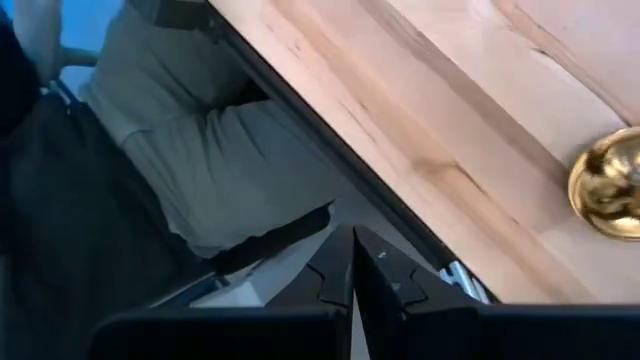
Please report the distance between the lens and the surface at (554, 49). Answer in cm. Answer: 17.4 cm.
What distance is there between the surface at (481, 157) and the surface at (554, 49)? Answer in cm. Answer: 7.0 cm.
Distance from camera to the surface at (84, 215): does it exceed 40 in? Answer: No.
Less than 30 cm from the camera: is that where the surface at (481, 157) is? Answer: Yes.
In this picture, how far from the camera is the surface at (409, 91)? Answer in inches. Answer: 8.6 in.
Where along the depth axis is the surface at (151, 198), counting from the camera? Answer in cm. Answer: 47.8 cm.
